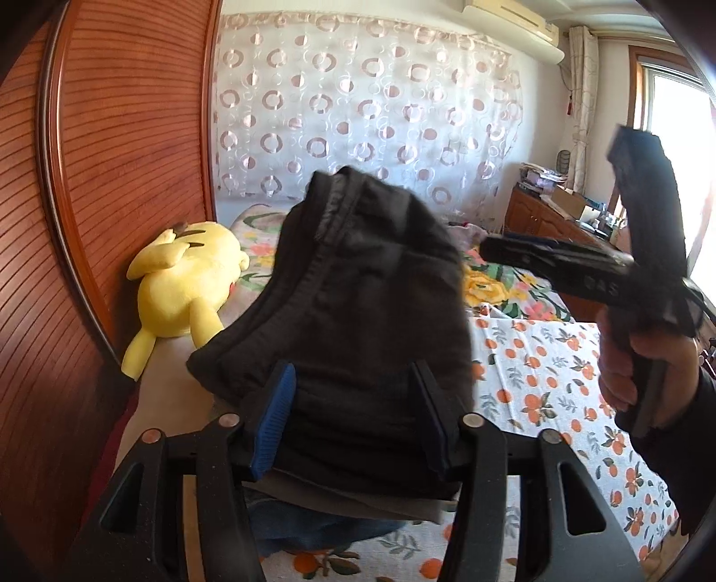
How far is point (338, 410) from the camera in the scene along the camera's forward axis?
105mm

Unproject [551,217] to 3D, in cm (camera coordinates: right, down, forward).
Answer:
(134.0, -56.1, 143.7)

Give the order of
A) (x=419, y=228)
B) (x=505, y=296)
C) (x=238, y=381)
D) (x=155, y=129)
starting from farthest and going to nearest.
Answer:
(x=505, y=296) > (x=155, y=129) > (x=419, y=228) > (x=238, y=381)

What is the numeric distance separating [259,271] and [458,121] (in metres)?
1.712

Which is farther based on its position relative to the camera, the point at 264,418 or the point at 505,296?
the point at 505,296

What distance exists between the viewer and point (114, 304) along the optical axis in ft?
1.472

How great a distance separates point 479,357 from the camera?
0.307m

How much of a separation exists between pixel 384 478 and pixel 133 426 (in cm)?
49.7

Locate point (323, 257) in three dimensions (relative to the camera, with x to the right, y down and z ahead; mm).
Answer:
(-17, -27, 166)

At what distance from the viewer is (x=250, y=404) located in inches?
3.28

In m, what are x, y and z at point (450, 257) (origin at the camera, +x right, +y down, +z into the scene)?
(0.069, -0.031, 0.182)

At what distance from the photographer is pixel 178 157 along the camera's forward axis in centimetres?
66.8

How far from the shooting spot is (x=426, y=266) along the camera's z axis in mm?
174

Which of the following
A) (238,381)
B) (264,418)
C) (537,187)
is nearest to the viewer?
(264,418)

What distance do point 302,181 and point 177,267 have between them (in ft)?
5.071

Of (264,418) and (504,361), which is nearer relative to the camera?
(264,418)

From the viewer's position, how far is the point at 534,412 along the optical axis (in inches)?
9.58

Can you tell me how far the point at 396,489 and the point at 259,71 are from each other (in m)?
2.054

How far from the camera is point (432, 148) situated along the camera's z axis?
1659 millimetres

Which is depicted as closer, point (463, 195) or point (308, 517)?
point (308, 517)

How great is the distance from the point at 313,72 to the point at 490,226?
1744mm

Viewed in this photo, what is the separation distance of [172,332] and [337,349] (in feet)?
1.507

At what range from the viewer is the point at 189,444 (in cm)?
6.7
